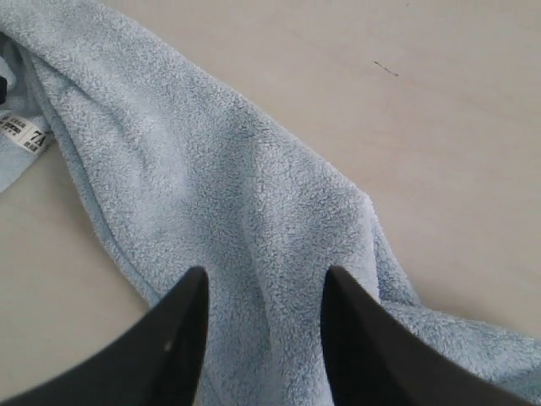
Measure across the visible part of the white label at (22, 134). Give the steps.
Real span: about 2.0 cm
Opposite edges: (17, 145), (30, 122)
Span in pixels = sqrt((30 - 17)^2 + (145 - 122)^2) = 26 px
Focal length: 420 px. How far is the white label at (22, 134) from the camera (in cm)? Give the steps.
Depth = focal length * real span / span in pixels = 420 * 2.0 / 26 = 32.3 cm
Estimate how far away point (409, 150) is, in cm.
30.6
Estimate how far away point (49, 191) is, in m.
0.35
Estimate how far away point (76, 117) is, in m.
0.31
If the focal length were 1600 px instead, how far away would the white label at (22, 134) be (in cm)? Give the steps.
Depth = focal length * real span / span in pixels = 1600 * 2.0 / 26 = 123.1 cm
